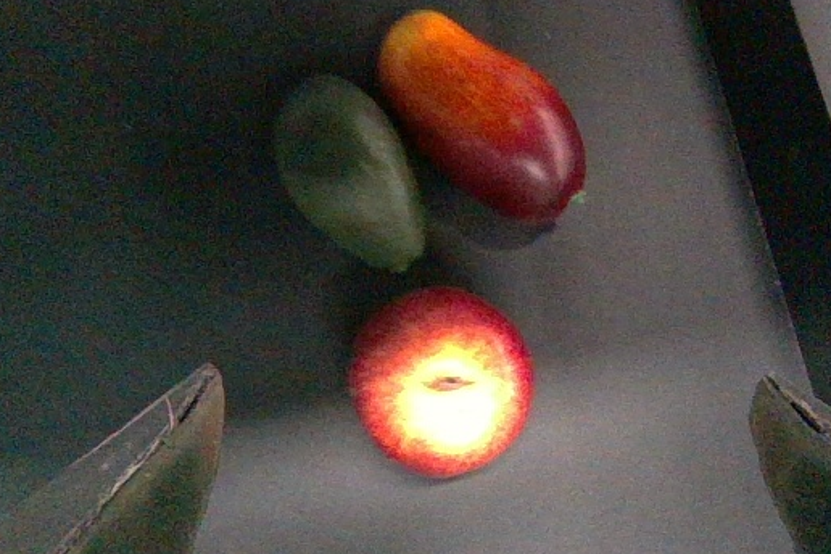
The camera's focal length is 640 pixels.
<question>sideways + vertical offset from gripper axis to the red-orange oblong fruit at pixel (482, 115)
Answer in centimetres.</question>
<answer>right 1.4 centimetres, then down 2.6 centimetres</answer>
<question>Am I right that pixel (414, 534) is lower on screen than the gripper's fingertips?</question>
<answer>yes</answer>
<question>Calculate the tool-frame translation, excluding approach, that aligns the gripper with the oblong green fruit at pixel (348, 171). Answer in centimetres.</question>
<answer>left 4.7 centimetres, then down 4.7 centimetres</answer>
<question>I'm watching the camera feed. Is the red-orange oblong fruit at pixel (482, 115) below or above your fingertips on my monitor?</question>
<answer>above</answer>
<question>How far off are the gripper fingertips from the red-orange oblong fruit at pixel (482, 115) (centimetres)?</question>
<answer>roughly 21.7 centimetres</answer>
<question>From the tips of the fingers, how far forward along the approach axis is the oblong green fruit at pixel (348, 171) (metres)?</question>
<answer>roughly 0.197 metres</answer>
